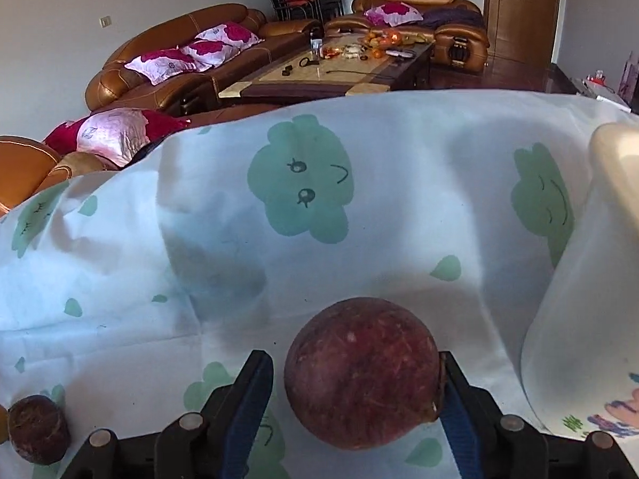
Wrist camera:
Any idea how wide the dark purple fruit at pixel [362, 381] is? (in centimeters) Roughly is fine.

around 5 cm

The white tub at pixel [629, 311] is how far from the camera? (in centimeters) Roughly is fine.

around 5 cm

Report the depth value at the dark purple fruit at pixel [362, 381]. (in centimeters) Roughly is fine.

around 9 cm

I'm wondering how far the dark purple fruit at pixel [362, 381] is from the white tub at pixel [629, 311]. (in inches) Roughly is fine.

around 3 in

